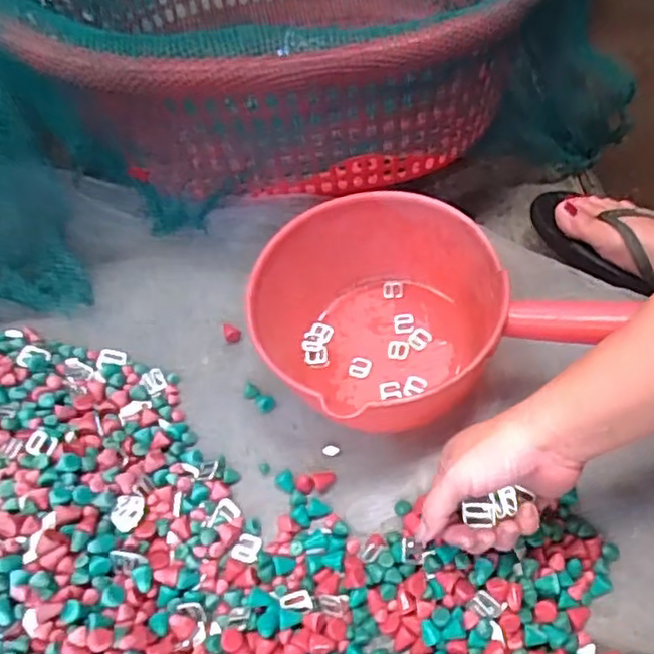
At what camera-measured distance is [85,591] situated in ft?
1.496

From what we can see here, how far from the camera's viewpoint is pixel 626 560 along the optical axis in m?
0.433

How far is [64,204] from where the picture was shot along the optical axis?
2.064ft

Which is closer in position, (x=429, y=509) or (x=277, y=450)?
(x=429, y=509)

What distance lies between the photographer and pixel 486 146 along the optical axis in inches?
25.69

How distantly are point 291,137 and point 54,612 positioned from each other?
38.7 cm

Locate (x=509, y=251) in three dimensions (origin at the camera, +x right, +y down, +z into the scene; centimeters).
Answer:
(16.7, -6.8, 56.9)

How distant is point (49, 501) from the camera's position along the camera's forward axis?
0.492 meters

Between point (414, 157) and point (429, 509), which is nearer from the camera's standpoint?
point (429, 509)

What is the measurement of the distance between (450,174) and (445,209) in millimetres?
177

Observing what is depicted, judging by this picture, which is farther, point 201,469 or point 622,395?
point 201,469

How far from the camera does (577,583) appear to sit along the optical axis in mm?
436

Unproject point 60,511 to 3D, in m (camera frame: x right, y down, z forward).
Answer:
(-0.180, 0.129, 0.486)

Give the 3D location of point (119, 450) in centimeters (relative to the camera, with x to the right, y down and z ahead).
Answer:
(-15.5, 9.6, 53.0)

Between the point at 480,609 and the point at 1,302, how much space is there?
1.527 ft

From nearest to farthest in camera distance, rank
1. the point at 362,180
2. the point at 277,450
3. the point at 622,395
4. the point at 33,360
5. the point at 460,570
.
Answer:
the point at 622,395
the point at 460,570
the point at 277,450
the point at 33,360
the point at 362,180

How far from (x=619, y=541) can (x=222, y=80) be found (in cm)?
44.2

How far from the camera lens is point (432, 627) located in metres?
0.427

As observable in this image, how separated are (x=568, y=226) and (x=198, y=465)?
37.5cm

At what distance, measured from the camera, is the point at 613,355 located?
33.5cm

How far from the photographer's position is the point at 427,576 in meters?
0.446

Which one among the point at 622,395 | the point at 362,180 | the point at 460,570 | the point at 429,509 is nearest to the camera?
the point at 622,395

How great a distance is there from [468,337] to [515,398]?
0.225 feet
